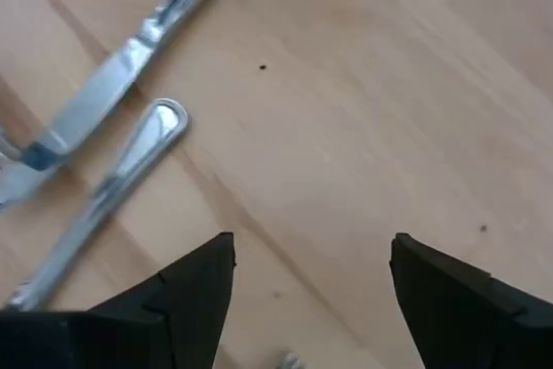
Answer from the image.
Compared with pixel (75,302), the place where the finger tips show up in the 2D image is higher.
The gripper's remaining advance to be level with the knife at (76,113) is 2.5 inches.
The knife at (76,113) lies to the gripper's left.
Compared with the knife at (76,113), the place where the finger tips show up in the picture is lower.
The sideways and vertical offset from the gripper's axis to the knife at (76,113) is 4.3 inches left and 1.3 inches up.
